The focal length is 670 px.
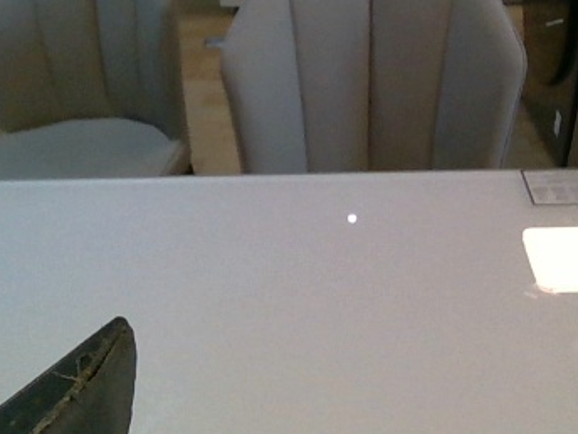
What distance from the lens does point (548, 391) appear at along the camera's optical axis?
1.699ft

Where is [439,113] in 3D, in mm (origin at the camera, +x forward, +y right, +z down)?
(1033, 237, -163)

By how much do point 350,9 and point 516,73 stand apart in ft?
0.882

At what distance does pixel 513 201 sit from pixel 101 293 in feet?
1.464

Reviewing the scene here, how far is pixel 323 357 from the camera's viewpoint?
0.568 meters

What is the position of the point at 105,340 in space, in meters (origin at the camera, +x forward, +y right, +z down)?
(0.095, -0.025, 0.017)

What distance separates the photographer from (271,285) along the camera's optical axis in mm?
651

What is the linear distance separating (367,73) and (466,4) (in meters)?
0.184

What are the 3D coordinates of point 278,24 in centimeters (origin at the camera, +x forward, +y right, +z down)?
(100.6, -1.5, -29.0)

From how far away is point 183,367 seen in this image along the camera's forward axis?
0.569m

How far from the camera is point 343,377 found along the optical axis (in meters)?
0.546

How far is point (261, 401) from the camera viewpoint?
1.740 feet

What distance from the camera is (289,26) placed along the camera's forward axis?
1013 mm

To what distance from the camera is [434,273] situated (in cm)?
64.6

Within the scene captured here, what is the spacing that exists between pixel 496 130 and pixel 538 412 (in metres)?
0.576

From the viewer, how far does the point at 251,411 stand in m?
0.522
